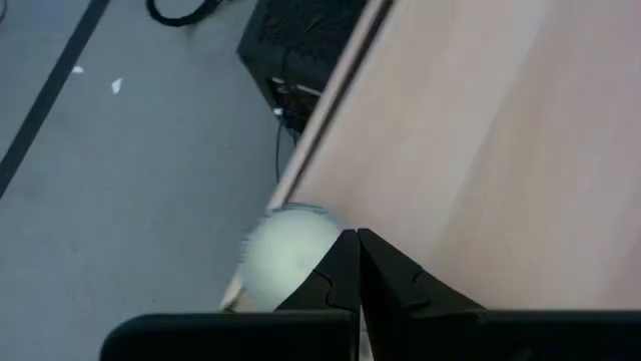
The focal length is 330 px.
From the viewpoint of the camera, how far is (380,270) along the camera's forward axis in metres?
0.075

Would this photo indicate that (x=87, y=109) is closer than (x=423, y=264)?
No

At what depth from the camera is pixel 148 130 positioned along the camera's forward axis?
3.953ft

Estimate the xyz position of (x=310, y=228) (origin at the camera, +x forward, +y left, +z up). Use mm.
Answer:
(160, 6, -22)

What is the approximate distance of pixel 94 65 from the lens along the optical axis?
123.6cm

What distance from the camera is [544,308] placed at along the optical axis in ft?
0.642

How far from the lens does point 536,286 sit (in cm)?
19.1

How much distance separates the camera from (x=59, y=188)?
1.203 meters

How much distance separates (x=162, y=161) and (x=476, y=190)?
3.974 feet

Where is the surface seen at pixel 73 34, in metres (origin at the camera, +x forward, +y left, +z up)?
(1.252, 0.975, 0.582)

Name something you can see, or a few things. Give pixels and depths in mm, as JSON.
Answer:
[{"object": "pale round candle", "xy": [285, 250], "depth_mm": 158}]

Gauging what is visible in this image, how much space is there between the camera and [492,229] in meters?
0.195

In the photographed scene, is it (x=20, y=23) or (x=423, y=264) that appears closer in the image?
(x=423, y=264)

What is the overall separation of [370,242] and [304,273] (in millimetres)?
72

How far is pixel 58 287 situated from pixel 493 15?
4.997 feet

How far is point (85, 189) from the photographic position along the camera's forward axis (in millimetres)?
1198

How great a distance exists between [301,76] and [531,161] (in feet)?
1.679
